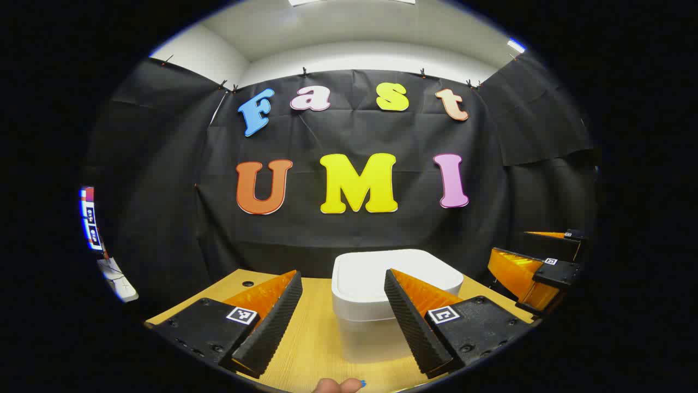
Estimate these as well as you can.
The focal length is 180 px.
the spot at 357,122 depth (millimetres) = 755
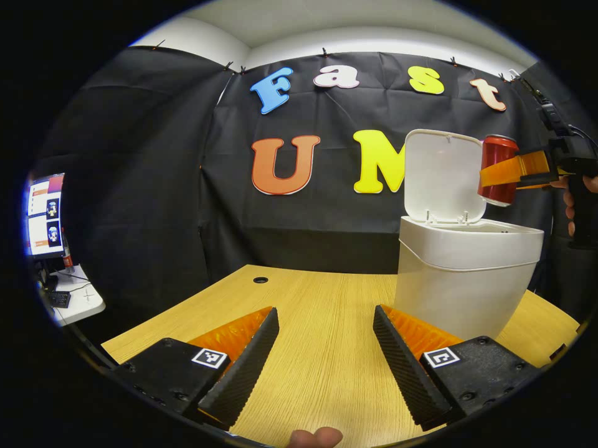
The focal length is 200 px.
the white desktop bin @ 468,274 depth (millimetres) = 149
